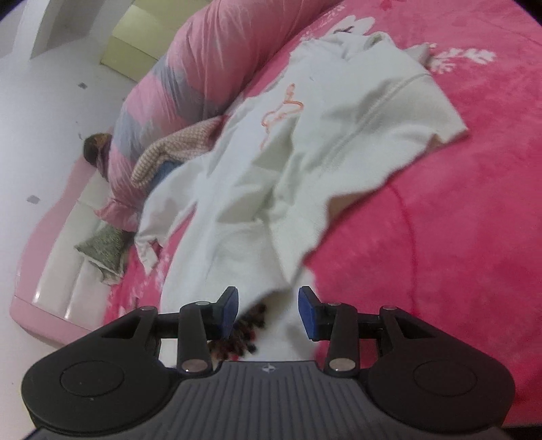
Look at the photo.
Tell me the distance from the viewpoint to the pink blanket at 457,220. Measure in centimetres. 12.2 centimetres.
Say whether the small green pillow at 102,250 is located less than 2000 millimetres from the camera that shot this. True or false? True.
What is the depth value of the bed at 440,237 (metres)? 0.128 metres.
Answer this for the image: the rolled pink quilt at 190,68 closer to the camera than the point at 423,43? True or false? False.
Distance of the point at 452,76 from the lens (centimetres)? 15.2 centimetres.
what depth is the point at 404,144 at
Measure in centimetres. 17.2 centimetres.
